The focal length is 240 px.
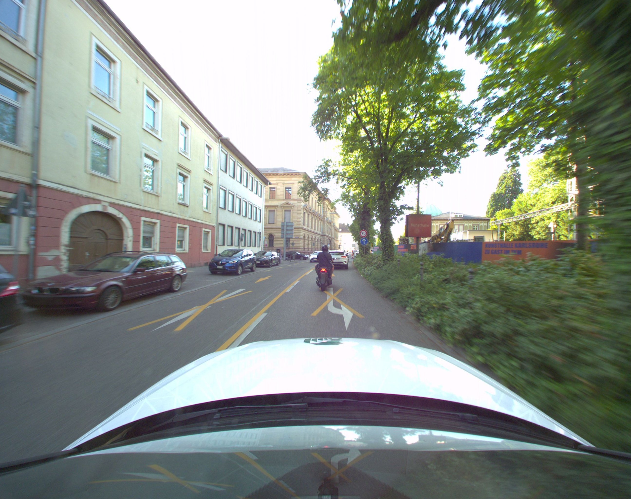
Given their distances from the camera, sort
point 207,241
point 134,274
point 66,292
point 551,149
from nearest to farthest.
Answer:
point 551,149, point 66,292, point 134,274, point 207,241

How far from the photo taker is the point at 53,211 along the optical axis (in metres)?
8.28

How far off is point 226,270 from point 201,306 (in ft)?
25.2

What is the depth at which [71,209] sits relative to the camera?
8.94 metres

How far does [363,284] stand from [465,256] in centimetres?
738

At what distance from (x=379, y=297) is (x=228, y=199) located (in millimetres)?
20188

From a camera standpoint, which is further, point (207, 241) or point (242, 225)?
point (242, 225)

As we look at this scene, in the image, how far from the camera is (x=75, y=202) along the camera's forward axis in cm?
907

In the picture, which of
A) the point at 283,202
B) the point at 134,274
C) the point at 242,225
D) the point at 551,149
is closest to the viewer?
the point at 551,149

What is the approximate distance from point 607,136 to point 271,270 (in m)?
18.2

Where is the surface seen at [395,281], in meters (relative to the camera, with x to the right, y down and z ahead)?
(2.23, 0.97, 6.99)

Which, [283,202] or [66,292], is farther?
[283,202]

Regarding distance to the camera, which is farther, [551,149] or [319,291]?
[319,291]

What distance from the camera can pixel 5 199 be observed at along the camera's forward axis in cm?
727

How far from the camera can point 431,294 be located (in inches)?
228

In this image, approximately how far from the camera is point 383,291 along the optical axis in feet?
24.5

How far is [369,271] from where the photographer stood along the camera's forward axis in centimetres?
1208

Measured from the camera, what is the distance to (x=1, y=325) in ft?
12.2

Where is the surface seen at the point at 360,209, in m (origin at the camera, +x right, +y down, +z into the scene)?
(3.35, -3.14, 19.45)

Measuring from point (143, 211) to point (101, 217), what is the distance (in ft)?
7.13

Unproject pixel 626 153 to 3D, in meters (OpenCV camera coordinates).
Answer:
(2.58, -0.79, 1.99)

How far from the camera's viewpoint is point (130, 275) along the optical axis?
22.0 feet

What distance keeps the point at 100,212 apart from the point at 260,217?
77.5 ft
